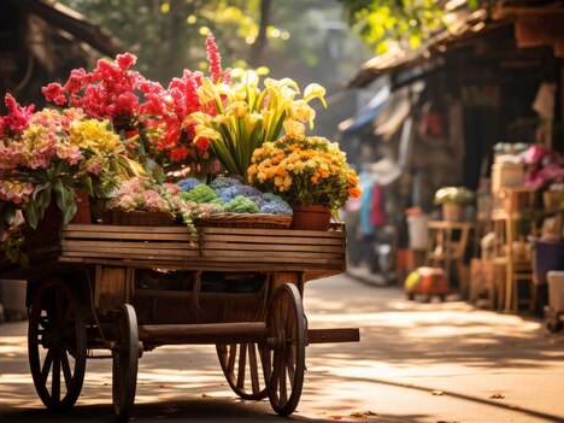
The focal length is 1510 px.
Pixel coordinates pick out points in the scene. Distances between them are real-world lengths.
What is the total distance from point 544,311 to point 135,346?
12520 millimetres

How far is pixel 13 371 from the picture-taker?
1332cm

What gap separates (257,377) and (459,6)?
19473 mm

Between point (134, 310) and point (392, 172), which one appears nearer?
point (134, 310)

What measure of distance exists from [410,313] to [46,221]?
1370cm

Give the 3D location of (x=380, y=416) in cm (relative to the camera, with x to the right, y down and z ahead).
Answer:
(63, 132, 971)

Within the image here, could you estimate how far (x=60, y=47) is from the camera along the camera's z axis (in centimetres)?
2680

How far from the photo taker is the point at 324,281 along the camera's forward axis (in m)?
39.6

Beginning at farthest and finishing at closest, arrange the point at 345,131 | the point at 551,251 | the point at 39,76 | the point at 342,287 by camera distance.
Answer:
the point at 345,131 → the point at 342,287 → the point at 39,76 → the point at 551,251

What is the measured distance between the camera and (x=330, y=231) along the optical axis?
998cm

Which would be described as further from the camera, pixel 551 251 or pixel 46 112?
pixel 551 251

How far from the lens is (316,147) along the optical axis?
10351mm

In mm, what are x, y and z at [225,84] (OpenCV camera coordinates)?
(-399, -900, 10712)

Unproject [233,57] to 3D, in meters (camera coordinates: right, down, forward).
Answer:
(-1.17, -3.69, 35.97)

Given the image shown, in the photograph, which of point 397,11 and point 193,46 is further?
point 193,46

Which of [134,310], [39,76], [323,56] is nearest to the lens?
[134,310]

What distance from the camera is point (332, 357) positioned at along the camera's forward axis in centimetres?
1497

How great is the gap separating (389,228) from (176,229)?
29.5m

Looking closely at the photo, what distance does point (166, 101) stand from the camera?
35.5 feet

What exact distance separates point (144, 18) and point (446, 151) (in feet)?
26.6

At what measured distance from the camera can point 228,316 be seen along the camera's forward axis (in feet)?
33.6

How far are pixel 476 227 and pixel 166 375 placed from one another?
15345mm

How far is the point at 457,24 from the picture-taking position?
26.7 metres
